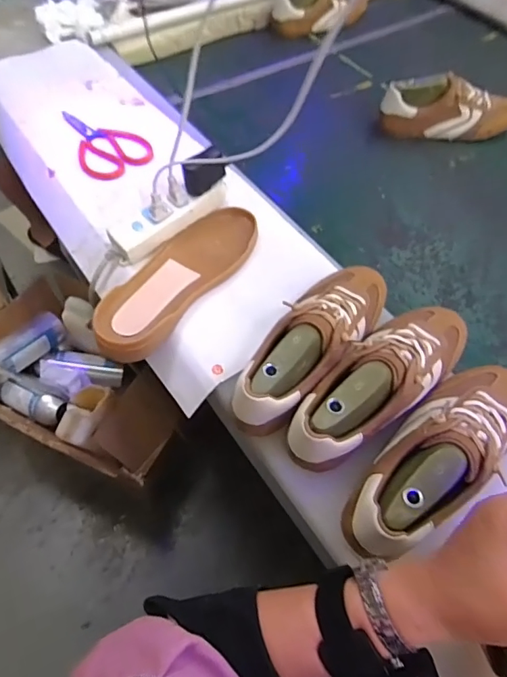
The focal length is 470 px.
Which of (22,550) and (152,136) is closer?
(152,136)

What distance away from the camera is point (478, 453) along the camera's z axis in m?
0.422

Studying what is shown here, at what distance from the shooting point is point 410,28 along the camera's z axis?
3.809 ft

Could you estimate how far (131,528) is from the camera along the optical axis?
1173 millimetres

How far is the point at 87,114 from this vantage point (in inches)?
31.09

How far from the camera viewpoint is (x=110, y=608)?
3.571 ft

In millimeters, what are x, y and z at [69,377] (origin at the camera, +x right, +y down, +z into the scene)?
(-440, 92, 1114)

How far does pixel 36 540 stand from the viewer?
1.192 metres

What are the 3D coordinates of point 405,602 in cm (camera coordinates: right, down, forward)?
(9.2, 16.0, 29.3)

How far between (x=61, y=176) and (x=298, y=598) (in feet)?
2.126

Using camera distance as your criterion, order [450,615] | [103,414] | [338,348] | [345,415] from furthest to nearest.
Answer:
[103,414] > [338,348] > [345,415] > [450,615]

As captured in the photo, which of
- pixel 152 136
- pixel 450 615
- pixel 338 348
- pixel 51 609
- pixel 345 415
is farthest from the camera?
pixel 51 609

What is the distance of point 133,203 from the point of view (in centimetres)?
66.7

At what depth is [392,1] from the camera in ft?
4.139

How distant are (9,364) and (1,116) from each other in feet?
1.673

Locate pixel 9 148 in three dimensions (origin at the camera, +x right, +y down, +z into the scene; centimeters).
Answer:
(-41.4, -32.3, 78.3)

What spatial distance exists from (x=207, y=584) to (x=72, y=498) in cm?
41.0

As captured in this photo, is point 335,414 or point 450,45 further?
point 450,45

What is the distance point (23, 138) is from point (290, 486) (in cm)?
68.7

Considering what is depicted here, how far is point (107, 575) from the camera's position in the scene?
111.8 cm

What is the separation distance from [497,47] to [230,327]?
1082mm

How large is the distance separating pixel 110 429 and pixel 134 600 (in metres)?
0.426

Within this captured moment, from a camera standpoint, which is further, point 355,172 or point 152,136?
point 355,172
